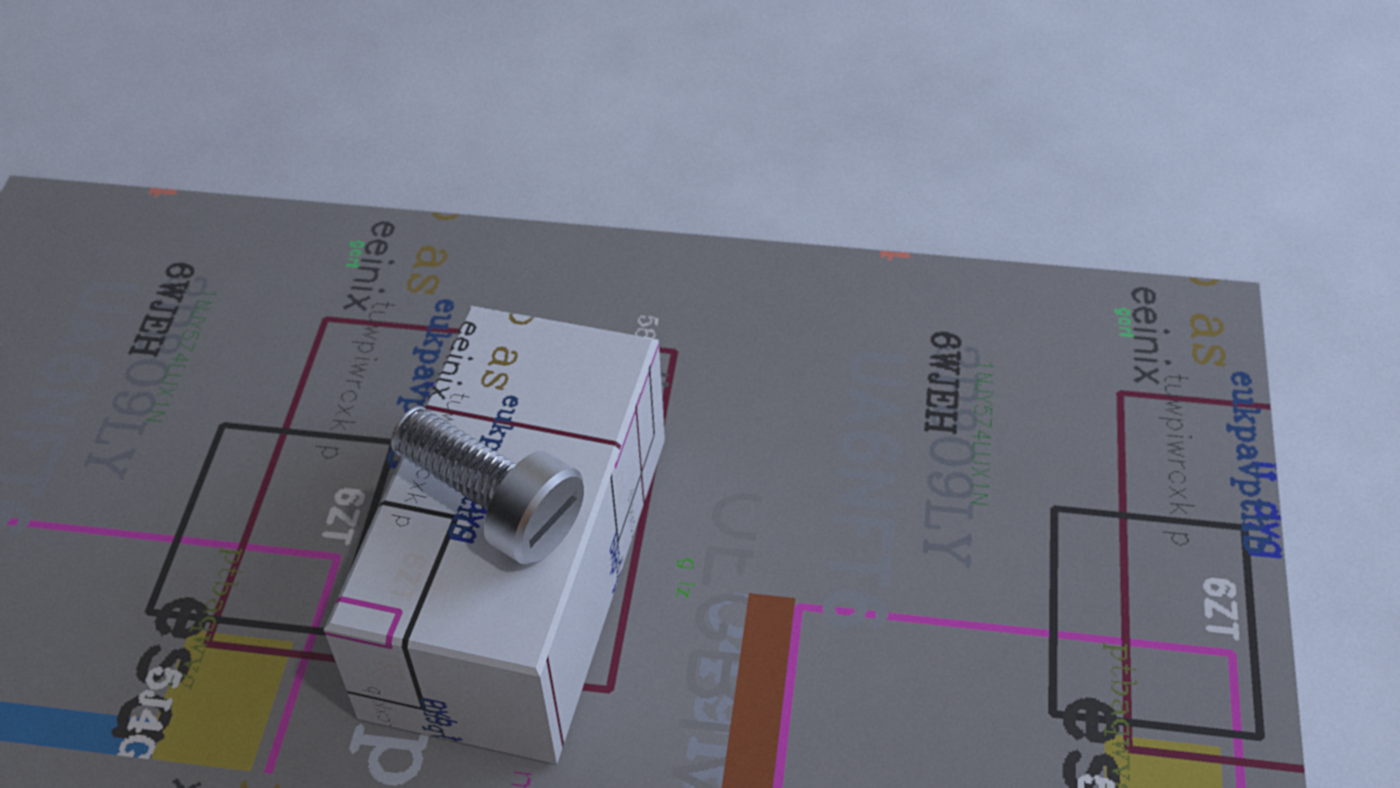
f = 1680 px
Determine whether the bolt located at (507, 490) is positioned at a distance of less than 500 millimeters from the camera.
[a] Yes [b] No
[a]
Determine whether the spot at pixel (426, 288) is positioned at a distance of less than 400 millimeters from the camera.
[a] No [b] Yes
[b]
Determine whether the spot at pixel (821, 542) is positioned at a distance of less than 200 millimeters from the camera.
[a] No [b] Yes
[a]
Determine whether the spot at pixel (820, 359) is positioned at a distance of less than 100 millimeters from the camera.
[a] No [b] Yes
[a]
Determine whether the box located at (466, 601) is positioned at a distance of less than 300 millimeters from the camera.
[a] No [b] Yes
[b]
Determine whether the spot at pixel (470, 203) is positioned at a distance of less than 150 millimeters from the camera.
[a] Yes [b] No
[b]
